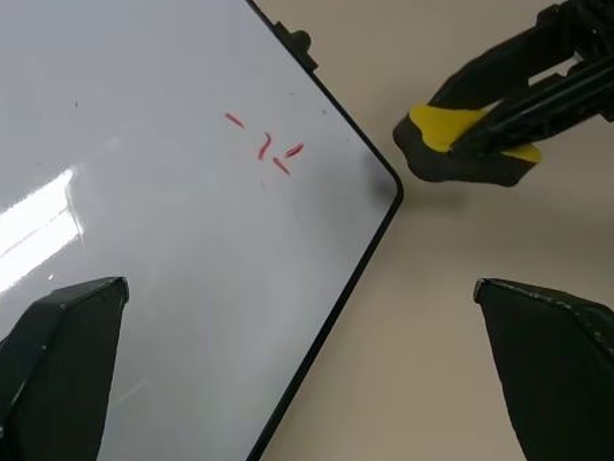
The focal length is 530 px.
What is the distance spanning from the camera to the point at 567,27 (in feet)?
0.803

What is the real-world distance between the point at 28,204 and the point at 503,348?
0.152 metres

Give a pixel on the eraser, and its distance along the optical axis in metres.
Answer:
[440, 125], 0.247 metres

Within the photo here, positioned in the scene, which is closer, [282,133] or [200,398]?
[200,398]

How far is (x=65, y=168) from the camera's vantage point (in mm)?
185

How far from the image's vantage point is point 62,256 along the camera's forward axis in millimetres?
174

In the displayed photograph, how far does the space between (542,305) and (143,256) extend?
145mm

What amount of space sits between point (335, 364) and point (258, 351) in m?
0.040

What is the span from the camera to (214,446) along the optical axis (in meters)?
0.183

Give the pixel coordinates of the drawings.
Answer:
(268, 145)

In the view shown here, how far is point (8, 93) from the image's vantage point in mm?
181

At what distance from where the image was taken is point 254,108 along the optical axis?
10.32 inches

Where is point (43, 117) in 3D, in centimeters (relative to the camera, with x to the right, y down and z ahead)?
(-9.6, -4.1, 18.7)

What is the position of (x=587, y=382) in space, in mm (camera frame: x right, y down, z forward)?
(38, 21, 74)

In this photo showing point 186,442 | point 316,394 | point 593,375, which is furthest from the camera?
point 316,394

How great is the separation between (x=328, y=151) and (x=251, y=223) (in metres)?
0.074

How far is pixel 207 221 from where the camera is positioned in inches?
8.62

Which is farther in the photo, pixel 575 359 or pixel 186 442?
pixel 186 442

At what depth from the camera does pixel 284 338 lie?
0.727ft
